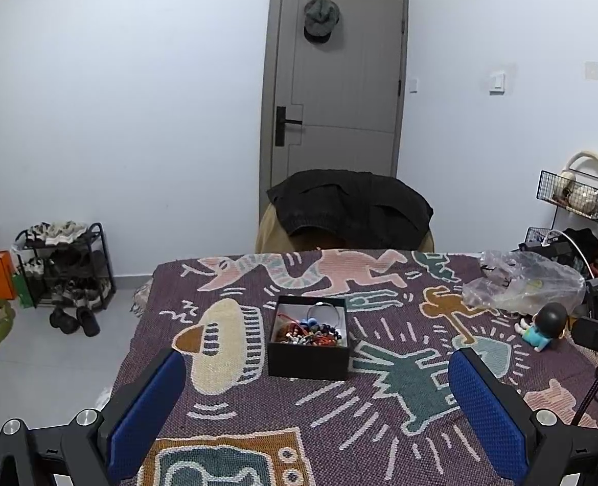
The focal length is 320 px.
the black box seen at (307, 353) depth value: 0.37 metres.
the surface at (226, 193) distance from lens: 1.84 metres.
the black box seen at (307, 353) distance from the surface at (108, 111): 1.83 metres.
distance camera to the surface at (438, 423): 0.31 metres.
3D distance between the surface at (275, 437) and the surface at (537, 122): 1.26 metres.
d(the surface at (226, 193), the surface at (438, 423)): 1.73 metres.
deeper object, the surface at (419, 65) vs the surface at (537, 122): The surface at (419, 65).
depth offset the surface at (488, 246) relative to the surface at (275, 437): 0.89 metres.
